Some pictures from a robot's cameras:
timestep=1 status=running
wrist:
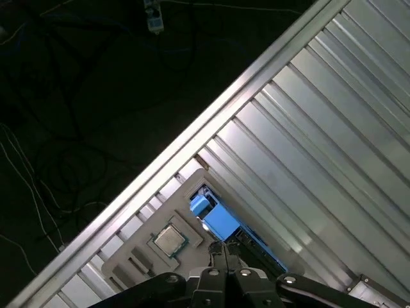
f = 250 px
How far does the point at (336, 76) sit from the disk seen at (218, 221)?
A straight line from the disk seen at (218, 221) to the point at (336, 76) would be 31.4 cm long.
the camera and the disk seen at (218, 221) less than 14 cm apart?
no
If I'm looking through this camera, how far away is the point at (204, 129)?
The camera is separated from the point at (204, 129) by 37.9 cm.
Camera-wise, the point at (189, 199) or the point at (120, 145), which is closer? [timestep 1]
Between the point at (189, 199) and the point at (120, 145), the one more in the foreground is the point at (189, 199).
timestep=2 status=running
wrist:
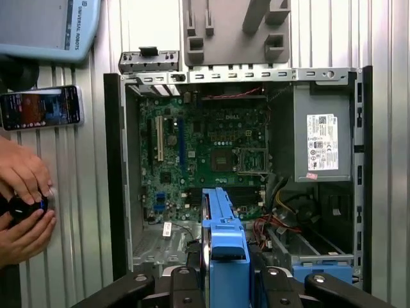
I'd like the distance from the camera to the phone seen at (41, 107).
From where the picture was taken, the phone seen at (41, 107) is about 49.8 cm away.
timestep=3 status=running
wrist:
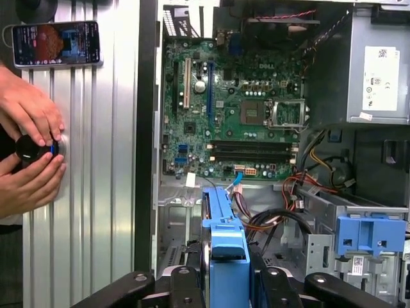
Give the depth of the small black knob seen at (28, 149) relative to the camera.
Seen from the camera, the small black knob seen at (28, 149) lies at a depth of 42.9 cm.
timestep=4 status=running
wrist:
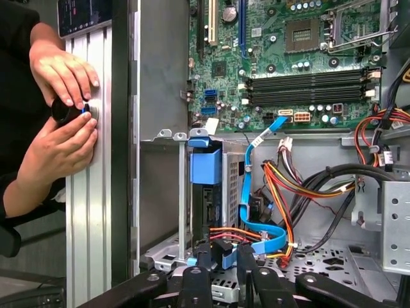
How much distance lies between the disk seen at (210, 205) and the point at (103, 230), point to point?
Measured point to point, the disk seen at (210, 205) and the point at (103, 230) are 32.0 cm apart.
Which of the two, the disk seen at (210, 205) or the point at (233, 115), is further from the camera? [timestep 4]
When the disk seen at (210, 205) and the point at (233, 115) are compared by camera distance, the farther is the point at (233, 115).
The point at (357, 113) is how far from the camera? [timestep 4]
The camera is separated from the point at (357, 113) by 29.9 cm.
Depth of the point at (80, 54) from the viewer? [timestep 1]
The distance between the lens and the point at (80, 54) is 120.2 cm.
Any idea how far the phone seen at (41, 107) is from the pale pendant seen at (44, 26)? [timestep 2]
Measured in 3D, the distance from the phone seen at (41, 107) to the pale pendant seen at (44, 26) is 15.0 cm.
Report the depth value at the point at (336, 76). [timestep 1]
The point at (336, 76) sits 38.7 cm from the camera.
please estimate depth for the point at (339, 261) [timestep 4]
The z-distance from the camera to the point at (339, 261) is 28.1 cm.
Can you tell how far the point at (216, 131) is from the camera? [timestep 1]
In camera coordinates, the point at (216, 131) has a depth of 38.0 cm.
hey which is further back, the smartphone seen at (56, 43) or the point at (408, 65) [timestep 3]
For the smartphone seen at (56, 43) versus the point at (408, 65), the deeper object is the smartphone seen at (56, 43).
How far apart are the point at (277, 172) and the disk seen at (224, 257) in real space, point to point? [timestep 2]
distance from the point at (277, 172) to the disk seen at (224, 257) is roughly 33.3 cm
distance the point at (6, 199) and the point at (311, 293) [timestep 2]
The segment joining the point at (6, 199) and the point at (311, 293) has a length of 56.2 cm.
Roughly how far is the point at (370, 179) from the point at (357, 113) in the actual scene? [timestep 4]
The estimated distance from the point at (357, 113) to the point at (370, 179) is 8.5 cm.
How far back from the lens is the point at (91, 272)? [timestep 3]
The camera is separated from the point at (91, 272) by 49.1 cm.
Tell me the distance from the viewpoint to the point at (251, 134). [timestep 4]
Along the camera's viewing axis, the point at (251, 134) is 35.4 cm out.
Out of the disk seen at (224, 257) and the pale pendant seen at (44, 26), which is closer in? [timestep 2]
Out of the disk seen at (224, 257) and the pale pendant seen at (44, 26), closest to the camera is the disk.
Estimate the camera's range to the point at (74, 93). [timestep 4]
The camera is separated from the point at (74, 93) by 42.9 cm.
